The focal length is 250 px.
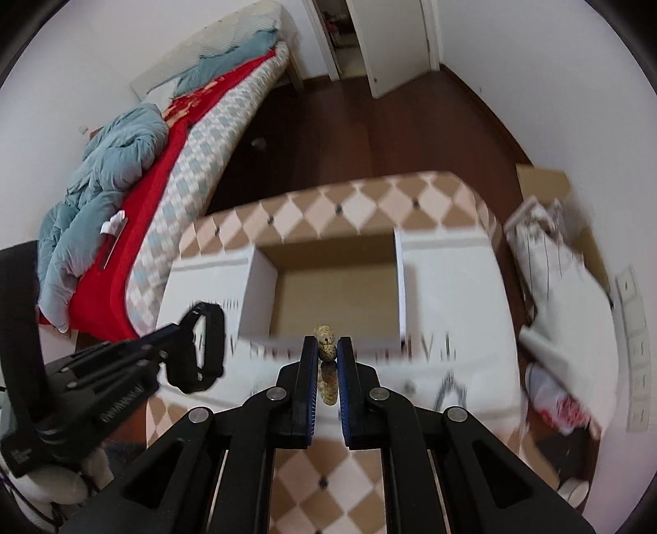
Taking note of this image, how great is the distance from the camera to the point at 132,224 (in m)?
0.510

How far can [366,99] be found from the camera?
1.369m

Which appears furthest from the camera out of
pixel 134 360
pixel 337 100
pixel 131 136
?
pixel 337 100

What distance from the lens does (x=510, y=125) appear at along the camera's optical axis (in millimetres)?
820

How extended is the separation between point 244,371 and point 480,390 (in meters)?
0.302

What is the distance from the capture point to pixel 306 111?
1.473m

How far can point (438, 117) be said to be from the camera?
112.5 cm

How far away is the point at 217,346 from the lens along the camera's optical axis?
0.167 meters

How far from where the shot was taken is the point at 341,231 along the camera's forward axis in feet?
1.231

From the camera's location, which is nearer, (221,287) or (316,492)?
(316,492)

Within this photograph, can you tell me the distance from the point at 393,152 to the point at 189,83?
5.272ft

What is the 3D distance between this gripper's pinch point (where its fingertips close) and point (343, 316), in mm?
188

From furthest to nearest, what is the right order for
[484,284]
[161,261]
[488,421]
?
[161,261] → [484,284] → [488,421]

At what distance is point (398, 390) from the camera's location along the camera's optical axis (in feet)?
0.853

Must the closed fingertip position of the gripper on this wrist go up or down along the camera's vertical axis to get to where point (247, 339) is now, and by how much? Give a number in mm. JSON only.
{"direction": "down", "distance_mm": 32}

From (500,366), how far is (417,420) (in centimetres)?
25.6

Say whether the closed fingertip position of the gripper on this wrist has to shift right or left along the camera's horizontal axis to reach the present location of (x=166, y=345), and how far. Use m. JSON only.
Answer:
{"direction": "left", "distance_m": 0.117}

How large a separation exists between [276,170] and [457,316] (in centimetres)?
120.3

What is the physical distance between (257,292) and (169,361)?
0.161 metres

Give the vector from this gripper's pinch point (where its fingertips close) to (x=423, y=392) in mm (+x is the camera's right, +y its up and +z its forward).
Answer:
(108, -91, 121)

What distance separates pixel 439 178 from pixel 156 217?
0.643 metres

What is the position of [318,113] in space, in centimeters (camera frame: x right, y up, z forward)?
(-5.1, 108.9, 141.2)

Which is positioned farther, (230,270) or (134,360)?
(230,270)

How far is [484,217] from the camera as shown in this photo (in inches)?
14.56

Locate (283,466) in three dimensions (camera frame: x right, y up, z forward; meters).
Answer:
(-0.053, -0.232, 0.249)

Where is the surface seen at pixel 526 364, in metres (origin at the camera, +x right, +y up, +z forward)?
(0.592, -0.255, 0.546)

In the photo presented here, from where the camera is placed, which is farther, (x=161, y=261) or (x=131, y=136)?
(x=131, y=136)
